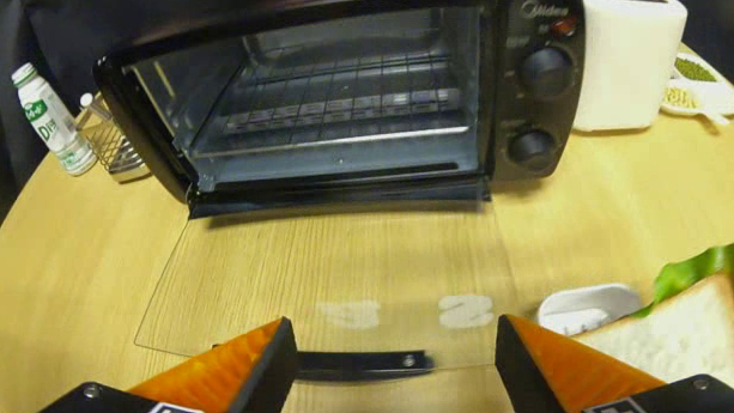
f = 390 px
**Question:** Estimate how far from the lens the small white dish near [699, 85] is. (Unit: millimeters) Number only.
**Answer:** 338

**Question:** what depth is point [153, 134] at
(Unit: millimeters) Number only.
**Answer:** 264

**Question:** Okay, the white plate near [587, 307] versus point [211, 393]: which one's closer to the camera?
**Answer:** point [211, 393]

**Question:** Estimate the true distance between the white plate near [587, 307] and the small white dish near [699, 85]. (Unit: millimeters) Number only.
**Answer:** 392

